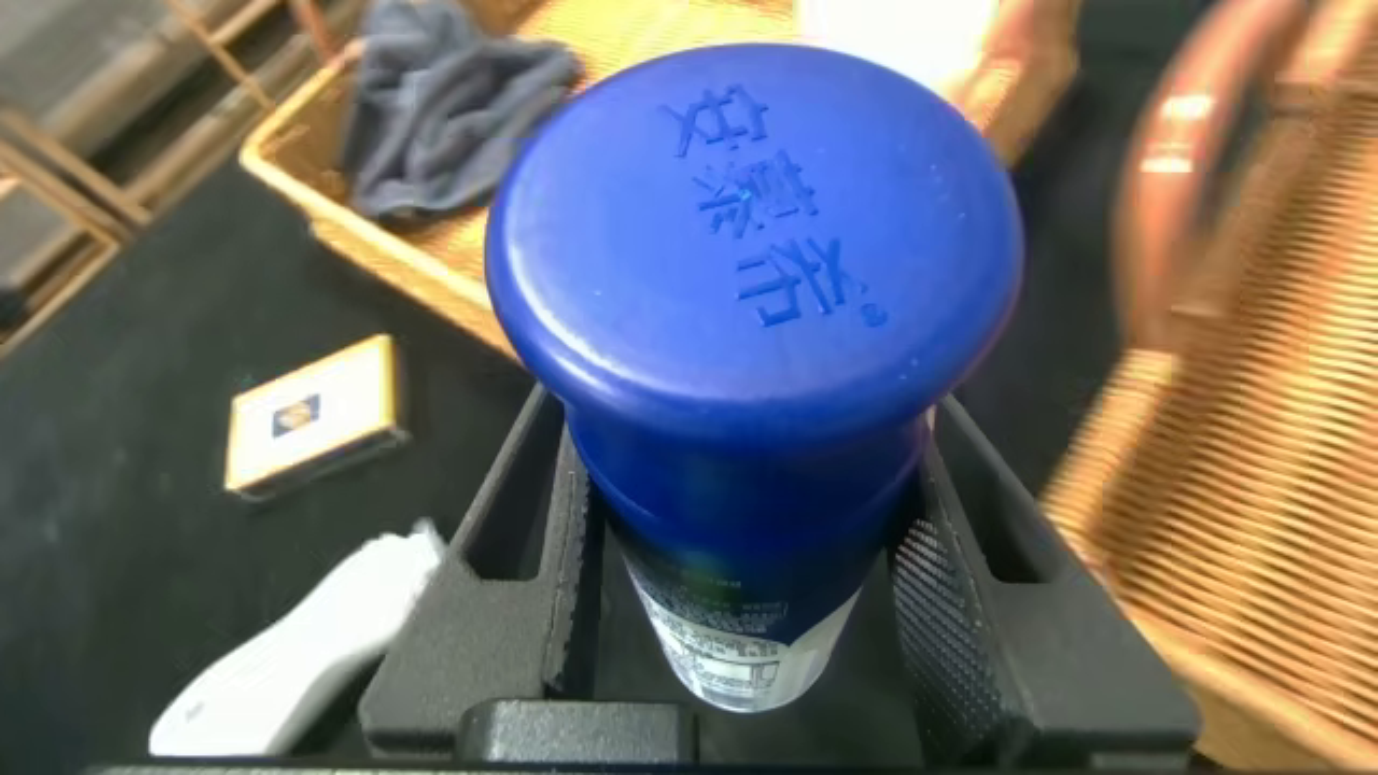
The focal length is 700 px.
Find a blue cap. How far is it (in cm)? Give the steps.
Location: (754, 222)
Edge pixels: (487, 246), (1019, 246)
Apparent size = 1019 − 487 = 532 px
Actual size ≈ 5.2 cm
Distance from the camera = focal length × actual size ÷ apparent size = 700 × 5.2 ÷ 532 = 6.8 cm
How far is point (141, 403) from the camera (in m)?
0.444
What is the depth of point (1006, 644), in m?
0.074
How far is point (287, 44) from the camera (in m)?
2.012
